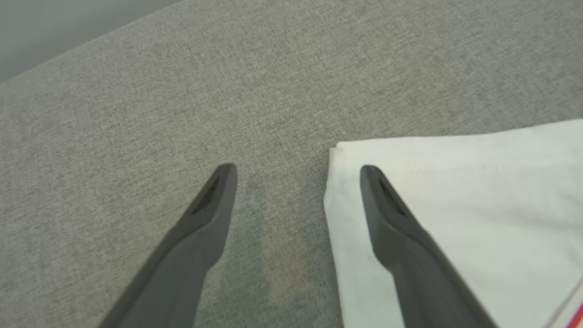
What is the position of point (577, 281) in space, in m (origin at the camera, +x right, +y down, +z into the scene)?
(0.121, 0.050, 0.127)

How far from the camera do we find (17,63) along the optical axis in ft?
1.450

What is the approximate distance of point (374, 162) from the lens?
0.141m

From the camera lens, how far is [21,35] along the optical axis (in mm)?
410

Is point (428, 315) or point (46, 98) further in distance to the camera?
point (46, 98)

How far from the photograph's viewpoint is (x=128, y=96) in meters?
0.155

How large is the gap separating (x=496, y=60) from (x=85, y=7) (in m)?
0.508

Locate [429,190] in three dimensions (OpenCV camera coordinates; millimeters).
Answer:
(61, 12, 136)

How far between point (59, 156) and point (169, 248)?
11.4 cm

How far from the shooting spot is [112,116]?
0.151 meters

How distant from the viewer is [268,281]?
128 mm

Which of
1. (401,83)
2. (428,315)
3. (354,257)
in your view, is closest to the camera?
(428,315)

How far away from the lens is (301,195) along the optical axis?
5.40 inches

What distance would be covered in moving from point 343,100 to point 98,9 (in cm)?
45.9

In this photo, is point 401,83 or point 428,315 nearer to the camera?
point 428,315

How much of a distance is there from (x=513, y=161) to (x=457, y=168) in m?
0.026

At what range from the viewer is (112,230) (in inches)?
5.28

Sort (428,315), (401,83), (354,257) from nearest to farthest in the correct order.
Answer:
(428,315), (354,257), (401,83)

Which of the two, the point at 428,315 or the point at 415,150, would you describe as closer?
the point at 428,315

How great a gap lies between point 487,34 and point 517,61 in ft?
0.066

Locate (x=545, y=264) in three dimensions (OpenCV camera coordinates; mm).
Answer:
(108, 43, 129)

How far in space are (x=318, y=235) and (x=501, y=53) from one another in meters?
0.132

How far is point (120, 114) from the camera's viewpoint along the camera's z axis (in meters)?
0.151
